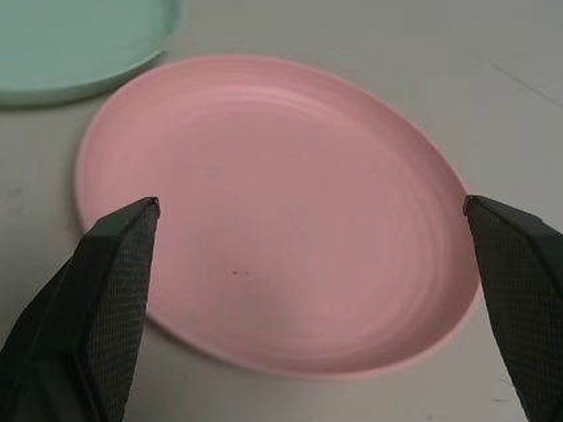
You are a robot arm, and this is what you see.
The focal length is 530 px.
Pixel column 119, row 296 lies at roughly 9.7 cm from the camera.
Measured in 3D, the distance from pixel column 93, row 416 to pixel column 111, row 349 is 1.1 cm.
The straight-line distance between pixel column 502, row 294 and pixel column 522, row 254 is 1.2 cm.
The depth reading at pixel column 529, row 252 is 9.5 cm.
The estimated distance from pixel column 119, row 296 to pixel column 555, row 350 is 7.5 cm.
